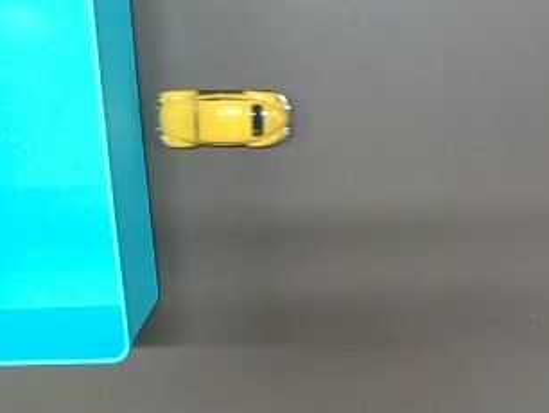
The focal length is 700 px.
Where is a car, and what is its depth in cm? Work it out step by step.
Location: (225, 121)
Edges: (158, 119), (289, 119)
Apparent span = 289 - 158 = 131 px
Actual span ≈ 10.7 cm
Depth = focal length * actual span / apparent span = 700 * 10.7 / 131 = 57.2 cm
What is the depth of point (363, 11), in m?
0.577
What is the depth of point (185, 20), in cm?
57.8
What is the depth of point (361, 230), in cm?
61.0
